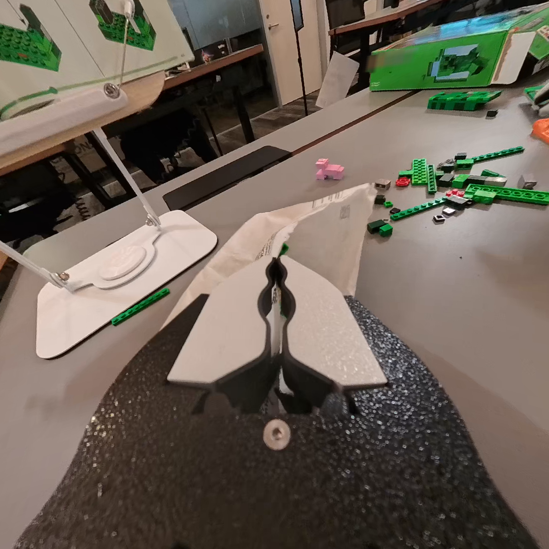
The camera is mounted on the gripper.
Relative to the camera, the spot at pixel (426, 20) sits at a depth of 1854 mm.
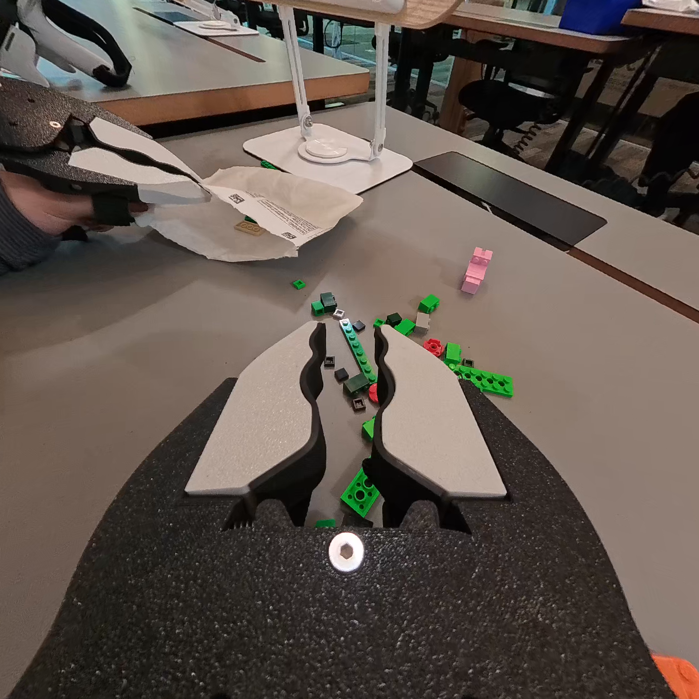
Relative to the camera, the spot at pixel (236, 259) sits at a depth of 281 mm.
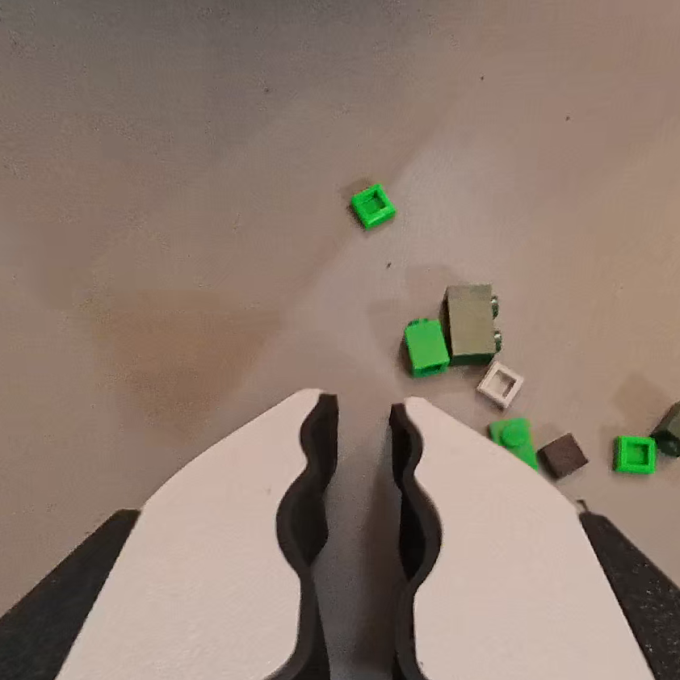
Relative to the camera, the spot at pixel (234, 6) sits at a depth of 181 mm.
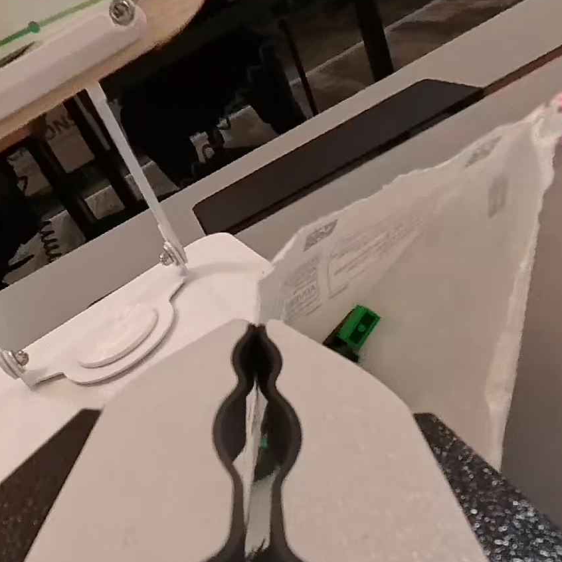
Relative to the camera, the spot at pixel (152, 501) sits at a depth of 73 mm.
